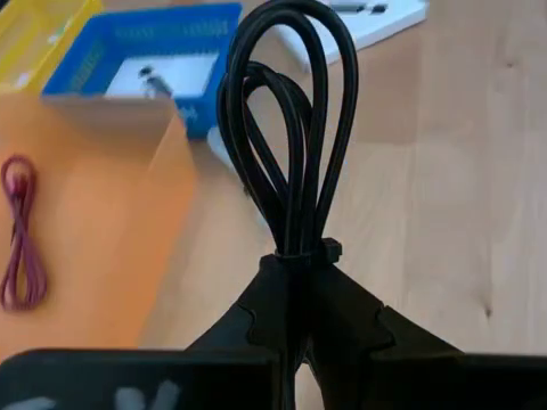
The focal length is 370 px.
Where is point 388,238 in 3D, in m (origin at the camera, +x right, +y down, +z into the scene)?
(0.073, 0.022, 0.242)

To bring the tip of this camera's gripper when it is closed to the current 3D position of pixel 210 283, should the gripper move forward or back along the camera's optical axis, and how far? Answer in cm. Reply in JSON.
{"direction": "forward", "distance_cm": 13.5}

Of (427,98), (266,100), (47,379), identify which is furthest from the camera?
(266,100)

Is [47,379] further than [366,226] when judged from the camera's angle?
No

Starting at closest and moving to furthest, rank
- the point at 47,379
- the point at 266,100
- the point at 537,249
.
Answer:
1. the point at 47,379
2. the point at 537,249
3. the point at 266,100

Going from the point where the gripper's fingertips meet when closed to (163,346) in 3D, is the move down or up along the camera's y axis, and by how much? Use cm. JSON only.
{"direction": "down", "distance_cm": 6.9}

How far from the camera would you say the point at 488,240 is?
0.761 feet

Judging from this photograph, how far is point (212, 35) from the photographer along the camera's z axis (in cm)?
33.0

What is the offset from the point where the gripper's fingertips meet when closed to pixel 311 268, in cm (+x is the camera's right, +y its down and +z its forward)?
(0.7, -0.4, -1.4)

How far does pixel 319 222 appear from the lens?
0.102 meters

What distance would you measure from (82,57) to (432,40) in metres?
0.311

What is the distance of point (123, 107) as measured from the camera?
0.265 m

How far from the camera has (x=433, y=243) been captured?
23.7cm

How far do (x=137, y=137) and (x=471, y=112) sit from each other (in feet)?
0.837

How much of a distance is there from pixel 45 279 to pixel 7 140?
0.573ft

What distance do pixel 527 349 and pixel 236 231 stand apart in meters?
0.180

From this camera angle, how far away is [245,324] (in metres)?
0.065

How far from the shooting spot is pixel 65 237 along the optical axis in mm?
282

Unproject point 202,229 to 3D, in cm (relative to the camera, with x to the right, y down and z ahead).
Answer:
(-5.2, 1.8, 26.7)

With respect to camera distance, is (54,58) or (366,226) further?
(54,58)

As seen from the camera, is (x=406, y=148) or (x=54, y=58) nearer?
(x=406, y=148)

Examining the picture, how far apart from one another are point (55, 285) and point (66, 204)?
0.235ft

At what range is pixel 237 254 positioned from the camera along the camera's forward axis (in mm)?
252

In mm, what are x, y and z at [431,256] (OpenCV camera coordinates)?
(97, 32, 232)

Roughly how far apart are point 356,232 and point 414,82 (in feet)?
0.474

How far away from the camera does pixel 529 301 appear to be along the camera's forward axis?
0.694ft

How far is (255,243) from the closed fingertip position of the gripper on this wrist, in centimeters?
14.6
